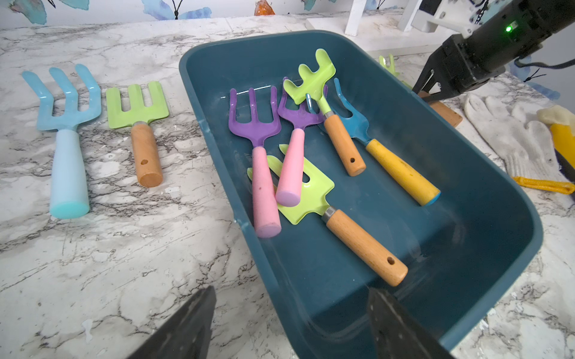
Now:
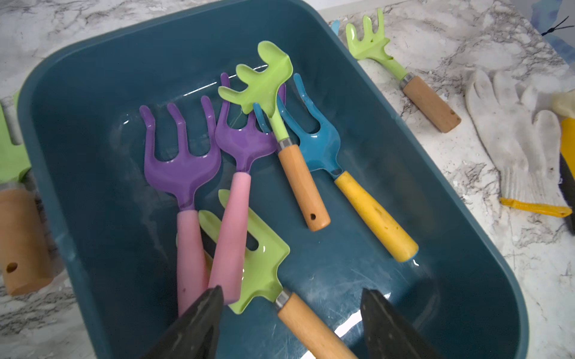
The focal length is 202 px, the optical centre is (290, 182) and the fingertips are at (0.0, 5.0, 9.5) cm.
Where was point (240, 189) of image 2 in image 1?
[298, 137]
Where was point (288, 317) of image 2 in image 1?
[337, 220]
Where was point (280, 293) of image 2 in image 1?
[328, 207]
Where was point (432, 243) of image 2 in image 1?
[452, 190]
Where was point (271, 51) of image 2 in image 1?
[323, 57]
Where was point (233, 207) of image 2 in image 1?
[293, 147]
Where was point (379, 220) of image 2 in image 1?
[405, 169]
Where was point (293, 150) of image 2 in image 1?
[336, 118]
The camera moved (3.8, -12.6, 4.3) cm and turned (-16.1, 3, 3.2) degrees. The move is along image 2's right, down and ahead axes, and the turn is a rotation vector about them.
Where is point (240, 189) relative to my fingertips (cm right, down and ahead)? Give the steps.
In image 1: (298, 137)
Lens distortion: small
Corrected for the turn = (298, 137) rotated by (16.1, -3, -3.2) degrees = (283, 72)
Disparity in y = 72 - 189 = -117 px
Pixels from centre = 72 - 182 = -110 px
Depth = (focal length · move down - pixels from centre · move ahead) / disparity = (202 · (-12.6) - (-110) · 4.3) / (-117) = (-2545.2 - (-473)) / (-117) = -2072.2 / (-117) = 17.7 cm
Right of the camera = (x - centre x) · depth / focal length = (240 - 290) · 17.7 / 202 = -4.4 cm
Down from the camera = (y - centre y) · depth / focal length = (189 - 182) · 17.7 / 202 = 0.6 cm
From the fingertips = (right, down, depth) - fingertips = (-4.4, 0.6, 17.7) - (0.0, 5.0, 9.5) = (-4.4, -4.4, 8.2) cm
Would closing now pinch that exact spot? no
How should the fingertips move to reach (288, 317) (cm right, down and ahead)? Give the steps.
In image 1: (337, 220)
Lens distortion: small
Corrected for the turn = (337, 220) rotated by (16.1, -3, -3.2) degrees = (326, 160)
Disparity in y = 160 - 317 = -157 px
Pixels from centre = 160 - 182 = -22 px
Depth = (focal length · move down - pixels from centre · move ahead) / disparity = (202 · (-12.6) - (-22) · 4.3) / (-157) = (-2545.2 - (-94.6)) / (-157) = -2450.6 / (-157) = 15.6 cm
Right of the camera ≈ -0.1 cm
Down from the camera ≈ 9.7 cm
From the fingertips = (right, down, depth) - fingertips = (-0.1, 9.7, 15.6) - (0.0, 5.0, 9.5) = (-0.1, 4.7, 6.1) cm
Would closing now pinch that exact spot? no
